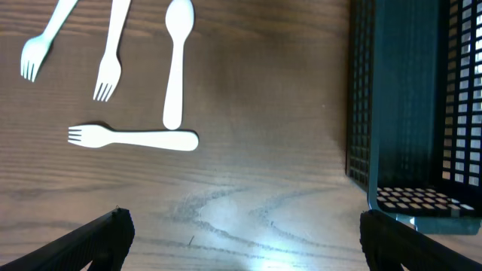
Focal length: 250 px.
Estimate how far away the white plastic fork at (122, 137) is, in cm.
30.8
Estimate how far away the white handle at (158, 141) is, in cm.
30.5
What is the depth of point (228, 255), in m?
0.300
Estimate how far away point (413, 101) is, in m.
0.291
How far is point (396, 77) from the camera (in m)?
0.291
